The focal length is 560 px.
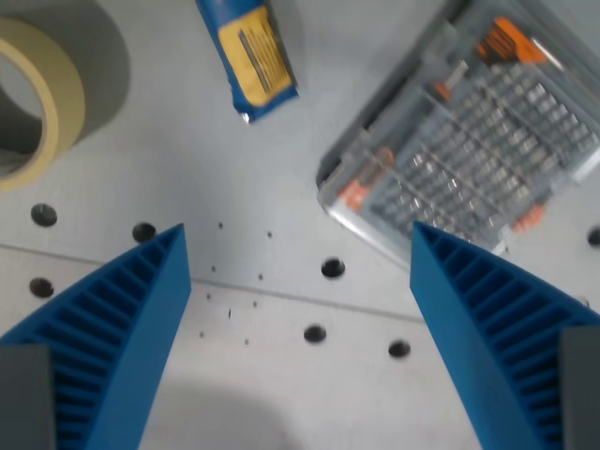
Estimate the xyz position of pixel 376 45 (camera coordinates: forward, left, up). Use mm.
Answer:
(359, -46, 117)

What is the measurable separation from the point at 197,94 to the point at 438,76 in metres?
0.154

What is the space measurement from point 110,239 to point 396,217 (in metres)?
0.206

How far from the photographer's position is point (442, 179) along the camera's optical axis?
0.379 m

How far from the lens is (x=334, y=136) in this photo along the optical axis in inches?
15.10

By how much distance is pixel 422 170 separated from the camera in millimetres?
376

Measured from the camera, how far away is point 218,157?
1.274 ft

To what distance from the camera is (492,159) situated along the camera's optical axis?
1.225 feet

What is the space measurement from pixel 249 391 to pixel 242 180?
185 mm

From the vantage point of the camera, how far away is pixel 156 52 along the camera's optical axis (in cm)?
35.9

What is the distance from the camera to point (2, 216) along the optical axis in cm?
40.5

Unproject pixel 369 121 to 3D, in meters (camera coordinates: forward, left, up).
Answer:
(0.374, -0.044, 0.072)

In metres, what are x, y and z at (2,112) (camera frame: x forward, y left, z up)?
(0.373, 0.196, 0.078)

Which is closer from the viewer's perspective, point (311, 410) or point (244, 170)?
point (244, 170)

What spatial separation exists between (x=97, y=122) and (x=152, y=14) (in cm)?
8.0

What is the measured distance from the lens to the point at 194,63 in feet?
1.188

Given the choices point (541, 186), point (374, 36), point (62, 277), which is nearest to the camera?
point (374, 36)

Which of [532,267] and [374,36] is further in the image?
[532,267]

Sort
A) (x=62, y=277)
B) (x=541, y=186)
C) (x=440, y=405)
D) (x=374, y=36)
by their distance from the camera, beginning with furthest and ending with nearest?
(x=440, y=405) → (x=62, y=277) → (x=541, y=186) → (x=374, y=36)

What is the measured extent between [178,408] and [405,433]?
195mm

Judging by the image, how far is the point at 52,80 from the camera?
326 mm

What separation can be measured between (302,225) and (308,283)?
49 millimetres

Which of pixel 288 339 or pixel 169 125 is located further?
pixel 288 339
